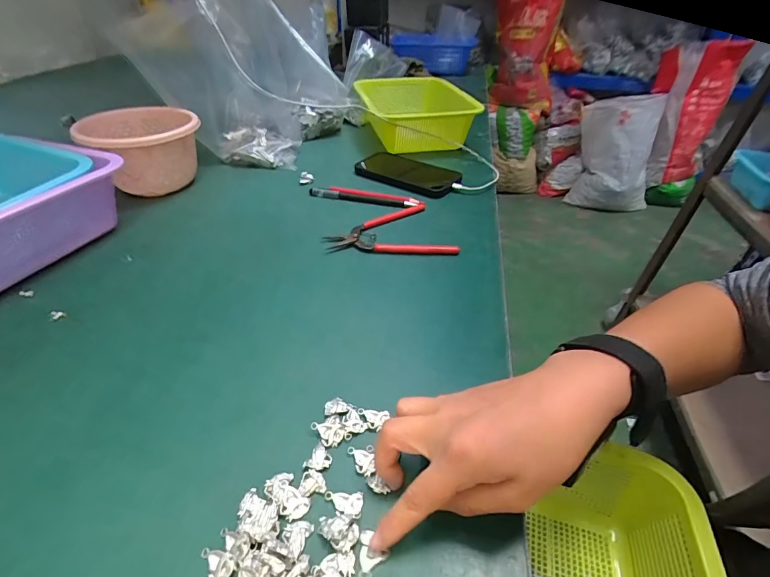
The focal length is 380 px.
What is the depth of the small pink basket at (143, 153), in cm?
52.5
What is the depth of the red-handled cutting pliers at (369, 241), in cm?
48.0
